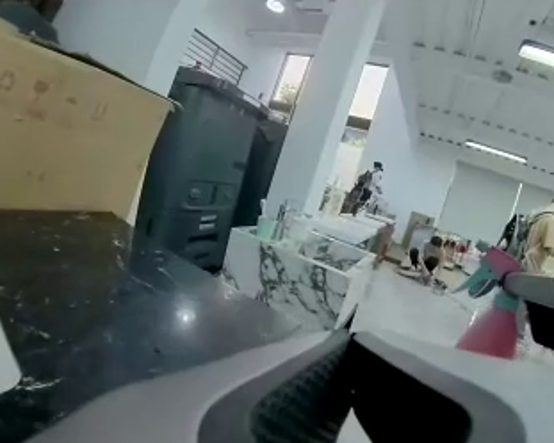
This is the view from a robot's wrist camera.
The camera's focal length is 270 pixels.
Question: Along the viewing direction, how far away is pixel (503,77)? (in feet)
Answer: It's roughly 5.6 feet from the lens.

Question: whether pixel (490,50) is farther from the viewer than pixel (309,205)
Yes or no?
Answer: yes

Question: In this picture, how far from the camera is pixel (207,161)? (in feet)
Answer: The depth is 3.9 feet.

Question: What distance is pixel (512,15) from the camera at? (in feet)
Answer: 4.3 feet, roughly.

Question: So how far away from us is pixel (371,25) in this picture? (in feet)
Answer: About 4.2 feet.

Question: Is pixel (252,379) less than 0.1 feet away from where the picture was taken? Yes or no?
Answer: no

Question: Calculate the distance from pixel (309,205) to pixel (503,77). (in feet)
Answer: My estimate is 7.5 feet.

